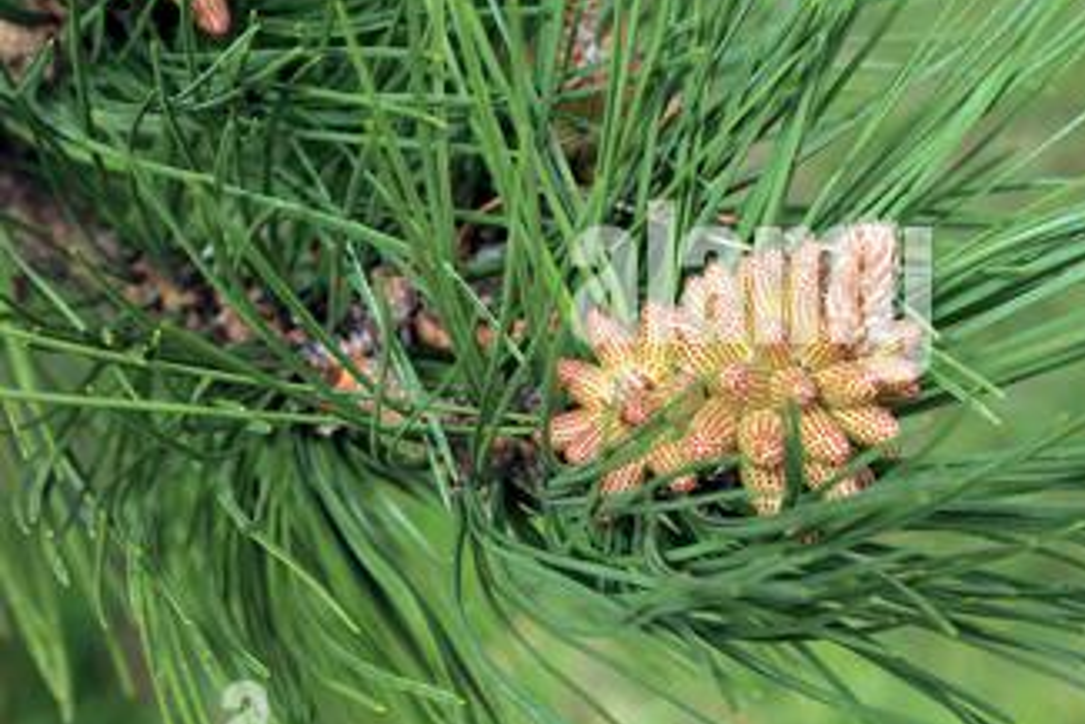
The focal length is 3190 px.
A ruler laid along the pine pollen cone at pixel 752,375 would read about 5.2cm.
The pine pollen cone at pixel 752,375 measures 3.4cm across.
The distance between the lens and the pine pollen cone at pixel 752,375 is 43.1cm.
